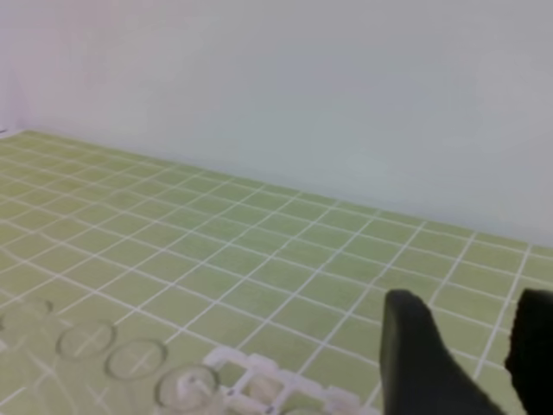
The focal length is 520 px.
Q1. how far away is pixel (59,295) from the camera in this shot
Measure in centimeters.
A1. 42.7 centimeters

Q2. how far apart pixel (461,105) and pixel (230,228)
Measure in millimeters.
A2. 244 millimeters

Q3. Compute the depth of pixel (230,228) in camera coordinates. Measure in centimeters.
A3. 52.4 centimeters

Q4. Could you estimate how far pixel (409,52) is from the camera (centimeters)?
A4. 48.1 centimeters

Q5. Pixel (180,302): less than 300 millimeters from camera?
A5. no

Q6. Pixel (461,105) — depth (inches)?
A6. 18.7 inches

